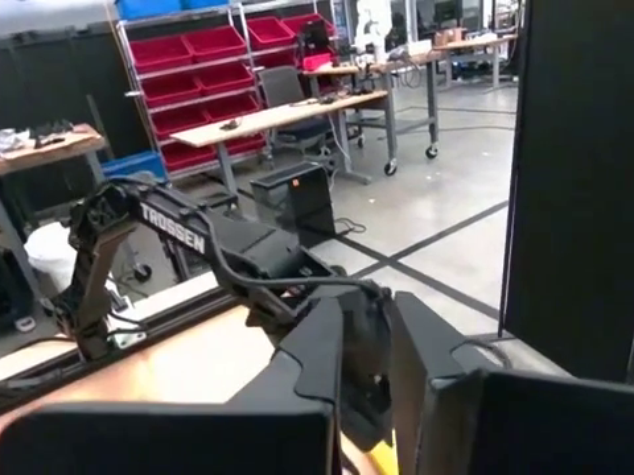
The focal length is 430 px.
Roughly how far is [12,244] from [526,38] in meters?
2.746

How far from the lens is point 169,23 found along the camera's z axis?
4098 millimetres

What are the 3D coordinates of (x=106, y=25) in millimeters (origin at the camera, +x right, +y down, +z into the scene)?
(-1980, -1991, 3912)

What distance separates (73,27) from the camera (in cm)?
377.5

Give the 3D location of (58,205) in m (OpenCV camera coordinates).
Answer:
(-2.074, -0.259, 3.327)

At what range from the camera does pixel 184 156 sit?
4199 millimetres

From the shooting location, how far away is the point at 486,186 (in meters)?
3.372

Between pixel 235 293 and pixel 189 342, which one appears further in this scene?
pixel 189 342

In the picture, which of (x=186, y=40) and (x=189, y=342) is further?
(x=186, y=40)

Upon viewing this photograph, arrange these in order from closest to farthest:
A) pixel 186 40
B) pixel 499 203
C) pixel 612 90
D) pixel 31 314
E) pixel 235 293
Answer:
pixel 235 293
pixel 612 90
pixel 31 314
pixel 499 203
pixel 186 40

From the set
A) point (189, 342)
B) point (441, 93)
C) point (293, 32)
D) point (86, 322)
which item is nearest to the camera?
point (86, 322)

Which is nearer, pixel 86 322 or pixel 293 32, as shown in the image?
pixel 86 322

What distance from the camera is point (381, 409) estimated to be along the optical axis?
375mm

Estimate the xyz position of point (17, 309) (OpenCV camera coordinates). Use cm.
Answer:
(-181.7, 43.7, 249.5)

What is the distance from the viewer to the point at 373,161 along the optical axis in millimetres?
4350

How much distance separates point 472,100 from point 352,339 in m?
5.811

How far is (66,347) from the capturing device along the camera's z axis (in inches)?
30.78

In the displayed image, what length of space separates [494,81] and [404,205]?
3308mm

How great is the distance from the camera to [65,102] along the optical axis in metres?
3.760

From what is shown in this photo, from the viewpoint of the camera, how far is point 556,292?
5.070ft

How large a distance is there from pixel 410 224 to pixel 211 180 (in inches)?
84.13

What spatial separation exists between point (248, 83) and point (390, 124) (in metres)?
1.613

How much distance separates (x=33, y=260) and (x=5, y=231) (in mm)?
621
